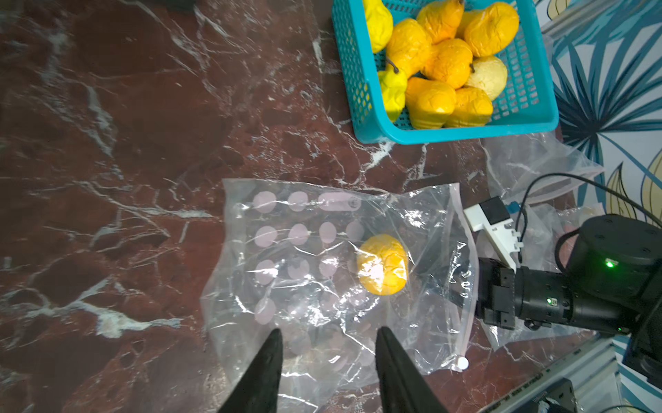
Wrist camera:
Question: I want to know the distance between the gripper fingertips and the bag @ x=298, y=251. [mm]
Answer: It measures 198 millimeters.

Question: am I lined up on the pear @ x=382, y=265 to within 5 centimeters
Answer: No

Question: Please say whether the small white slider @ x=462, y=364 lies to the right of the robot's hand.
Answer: Yes

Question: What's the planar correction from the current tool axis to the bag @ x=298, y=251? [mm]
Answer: It's 40 millimeters to the left and 91 millimeters down in the gripper's frame.

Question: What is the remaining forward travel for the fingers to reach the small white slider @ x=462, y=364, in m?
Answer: That'd be 0.118 meters.

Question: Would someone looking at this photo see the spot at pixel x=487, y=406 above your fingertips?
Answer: No.

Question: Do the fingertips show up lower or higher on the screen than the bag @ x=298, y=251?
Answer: In the photo, the fingertips appear lower than the bag @ x=298, y=251.

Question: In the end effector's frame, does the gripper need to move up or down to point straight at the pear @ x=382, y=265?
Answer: You'd move down.

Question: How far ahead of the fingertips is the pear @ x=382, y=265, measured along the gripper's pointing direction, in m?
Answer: That'd be 0.150 meters.

